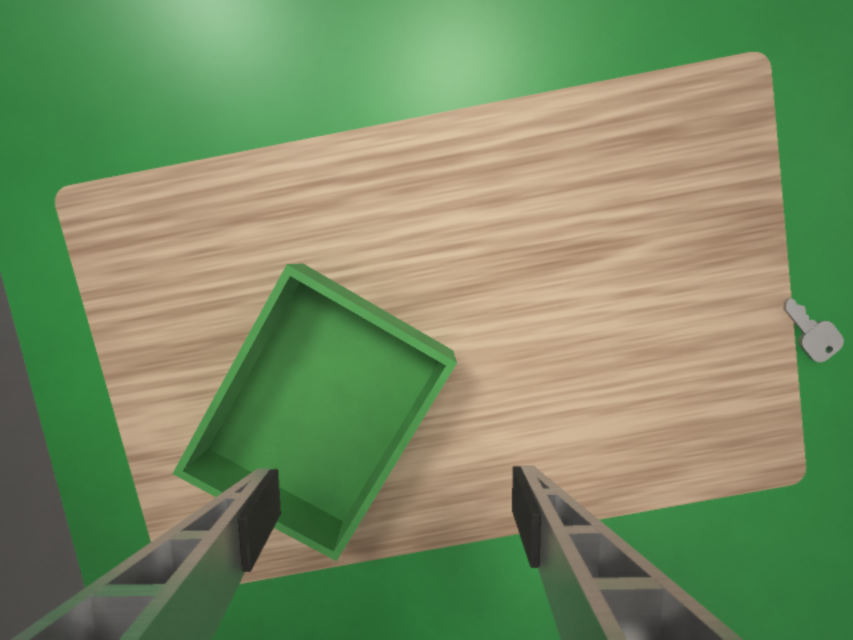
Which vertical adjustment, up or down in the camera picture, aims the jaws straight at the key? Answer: up
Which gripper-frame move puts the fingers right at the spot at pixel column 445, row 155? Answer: 2.1 cm right, 12.3 cm up, 11.5 cm forward
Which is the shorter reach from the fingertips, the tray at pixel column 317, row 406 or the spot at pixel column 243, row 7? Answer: the tray
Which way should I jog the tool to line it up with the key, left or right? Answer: right
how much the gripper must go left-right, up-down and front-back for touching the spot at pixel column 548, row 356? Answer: 7.8 cm right, 1.6 cm up, 11.2 cm forward
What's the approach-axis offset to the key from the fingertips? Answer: 10.9 cm
